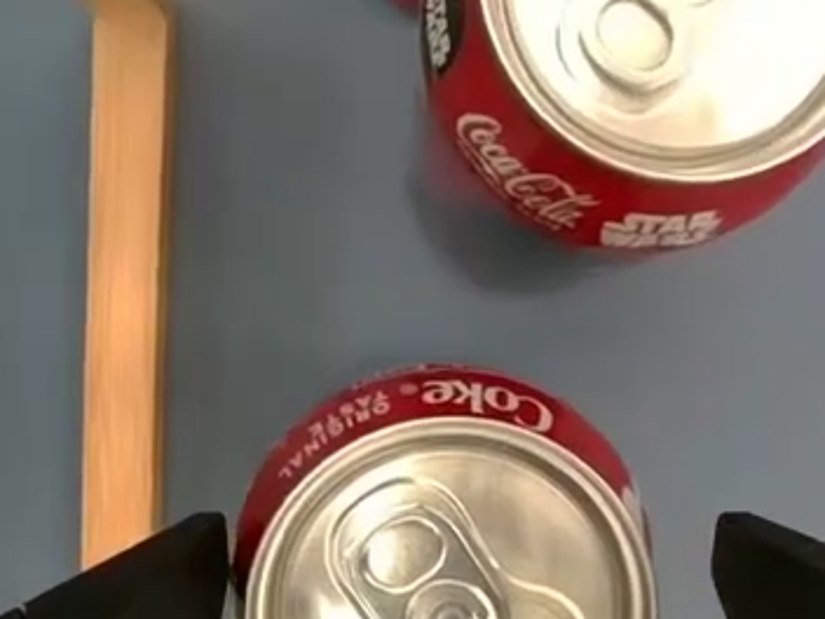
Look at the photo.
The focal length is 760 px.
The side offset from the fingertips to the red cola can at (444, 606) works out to 0.5 centimeters to the left.
